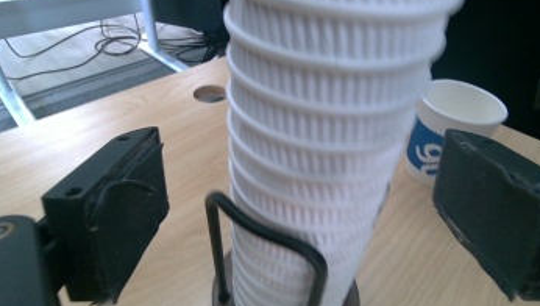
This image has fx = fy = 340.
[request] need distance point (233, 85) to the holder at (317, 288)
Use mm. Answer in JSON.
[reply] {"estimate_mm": 98}
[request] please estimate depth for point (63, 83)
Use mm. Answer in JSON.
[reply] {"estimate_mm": 1663}
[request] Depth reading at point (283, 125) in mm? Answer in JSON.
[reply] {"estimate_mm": 113}
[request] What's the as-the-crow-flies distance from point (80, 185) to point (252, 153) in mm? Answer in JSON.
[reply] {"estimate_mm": 67}
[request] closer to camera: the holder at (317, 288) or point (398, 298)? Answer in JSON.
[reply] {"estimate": "holder at (317, 288)"}
